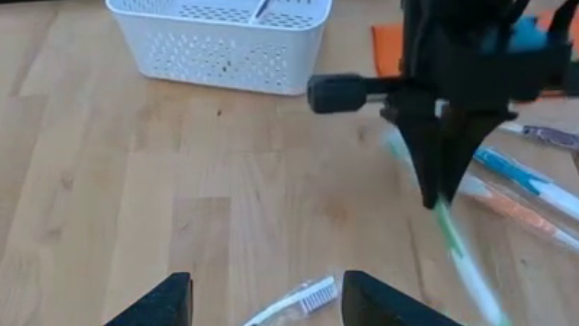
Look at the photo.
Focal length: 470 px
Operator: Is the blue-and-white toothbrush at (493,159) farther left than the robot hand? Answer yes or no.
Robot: No.
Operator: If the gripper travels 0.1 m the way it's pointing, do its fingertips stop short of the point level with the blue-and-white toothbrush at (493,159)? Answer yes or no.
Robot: Yes.
